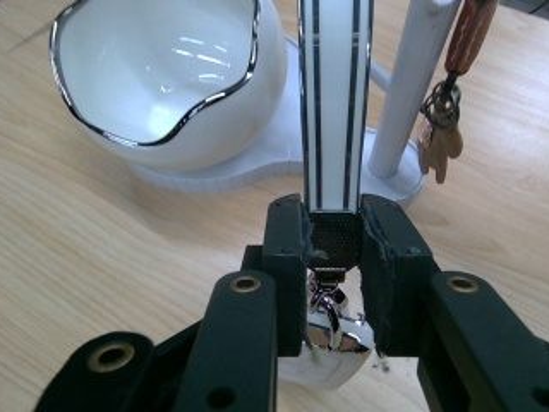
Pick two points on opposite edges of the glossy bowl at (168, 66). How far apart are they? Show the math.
Physical size ≈ 12.6 cm
Edges: (59, 85), (282, 85)
Apparent size = 282 - 59 = 223 px
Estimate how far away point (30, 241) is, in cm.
24.2
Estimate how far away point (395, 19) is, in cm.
34.0
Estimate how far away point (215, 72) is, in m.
0.26
